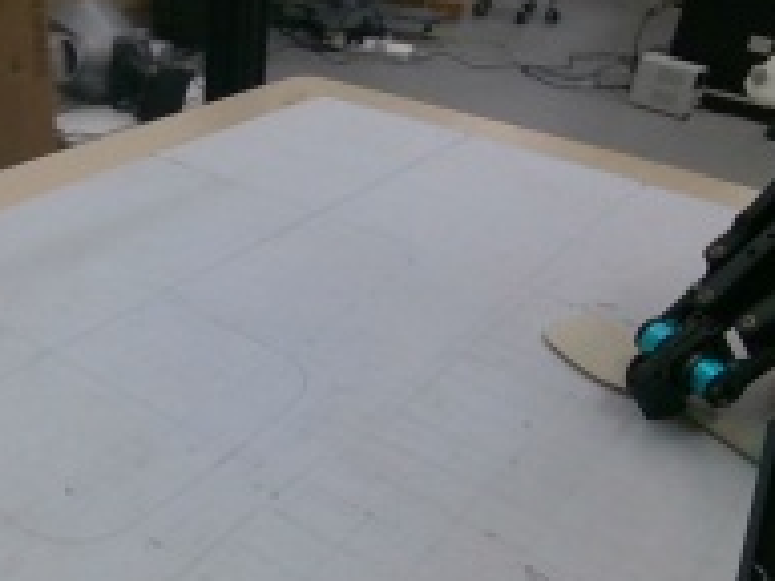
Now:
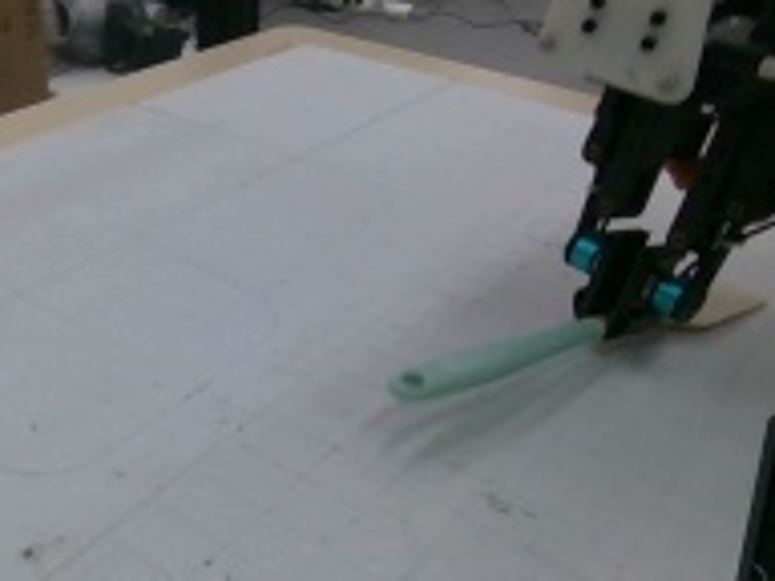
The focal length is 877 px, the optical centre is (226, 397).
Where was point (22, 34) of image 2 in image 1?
[31, 72]
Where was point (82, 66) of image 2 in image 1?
[89, 103]
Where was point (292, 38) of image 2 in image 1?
[309, 88]
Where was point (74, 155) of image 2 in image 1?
[97, 206]
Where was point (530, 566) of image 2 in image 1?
out of view
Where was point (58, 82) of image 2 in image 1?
[66, 119]
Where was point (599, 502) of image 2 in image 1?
[636, 574]
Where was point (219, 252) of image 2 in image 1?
[245, 309]
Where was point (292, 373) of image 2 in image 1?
[323, 436]
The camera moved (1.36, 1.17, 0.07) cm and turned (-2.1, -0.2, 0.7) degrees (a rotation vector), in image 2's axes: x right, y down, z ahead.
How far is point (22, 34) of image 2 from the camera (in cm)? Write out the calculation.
Same point in image 1: (31, 72)
Lens distortion: small
With the camera's turn undone = (31, 72) rotated by (2.1, 0.2, -0.7) degrees = (27, 38)
Parallax in x = 27 - 22 = 5 px, too small to triangulate
Depth: about 183.5 cm
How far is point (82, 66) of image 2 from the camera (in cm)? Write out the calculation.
Same point in image 1: (89, 103)
Lens distortion: small
With the camera's turn undone = (89, 103) rotated by (2.1, 0.2, -0.7) degrees = (87, 69)
Parallax in x = 87 - 82 = 5 px, too small to triangulate
Depth: about 258.3 cm
